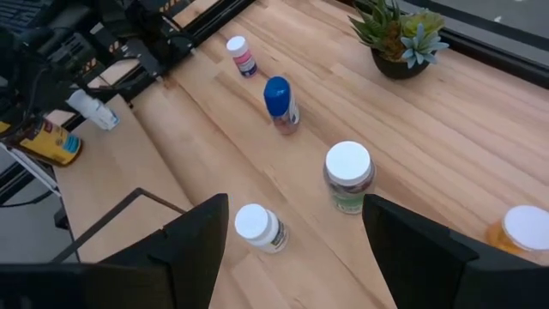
What's the camera depth reading for the blue-capped bottle at (283, 110), in cm? Format: JSON
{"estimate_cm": 43.7}
Vertical offset of the small white bottle at (258, 224) w.r.t. gripper axis, tool frame. Give it in cm. Format: JSON Positive means up.
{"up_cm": -13.8}
From the tips of the fingers, how far forward along the approach axis is the small white bottle at (258, 224), in cm? Format: JSON
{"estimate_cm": 19.2}
what's the side-to-side gap from the fingers to the small white bottle at (258, 224)
Give it in cm. Format: JSON Count right as positive.
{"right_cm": -2.7}
